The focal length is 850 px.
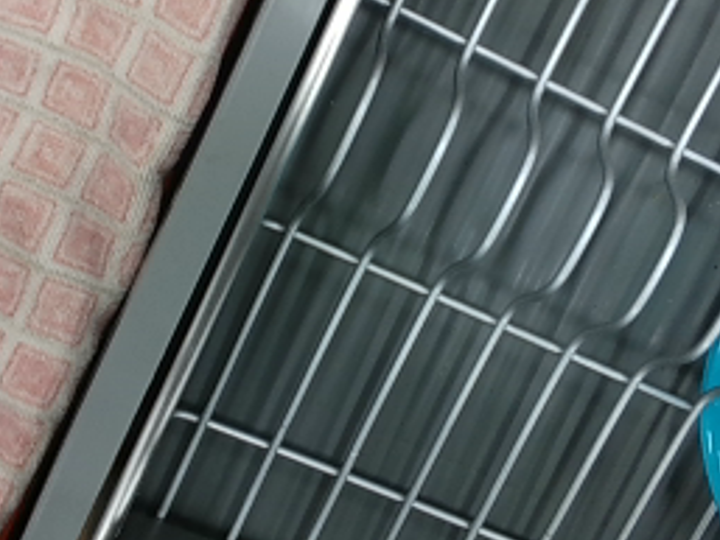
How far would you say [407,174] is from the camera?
34.2cm

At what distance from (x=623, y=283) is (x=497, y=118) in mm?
89

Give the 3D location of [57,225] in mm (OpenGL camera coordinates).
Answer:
(-94, 14, -266)

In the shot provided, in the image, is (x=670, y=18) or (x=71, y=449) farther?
(x=670, y=18)

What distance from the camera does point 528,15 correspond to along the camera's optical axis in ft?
1.103

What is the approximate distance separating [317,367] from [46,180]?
138 mm

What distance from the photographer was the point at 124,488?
265 millimetres

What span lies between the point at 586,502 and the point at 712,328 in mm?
93

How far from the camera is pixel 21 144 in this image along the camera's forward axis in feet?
0.865

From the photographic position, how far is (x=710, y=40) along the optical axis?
0.347 m

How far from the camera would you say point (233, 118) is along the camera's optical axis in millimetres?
243

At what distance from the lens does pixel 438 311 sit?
0.355m

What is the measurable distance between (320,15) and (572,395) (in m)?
0.208

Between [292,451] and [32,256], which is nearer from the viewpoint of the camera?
[32,256]

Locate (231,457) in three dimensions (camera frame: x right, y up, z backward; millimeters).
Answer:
(-53, -78, -357)

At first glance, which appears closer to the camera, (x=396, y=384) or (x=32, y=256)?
(x=32, y=256)

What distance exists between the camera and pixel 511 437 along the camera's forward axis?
371 mm

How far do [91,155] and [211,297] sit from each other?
62 millimetres

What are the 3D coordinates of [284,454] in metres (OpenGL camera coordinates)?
(-0.030, -0.074, -0.348)

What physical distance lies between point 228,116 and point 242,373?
0.139 metres

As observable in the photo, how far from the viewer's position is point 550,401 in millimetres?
372
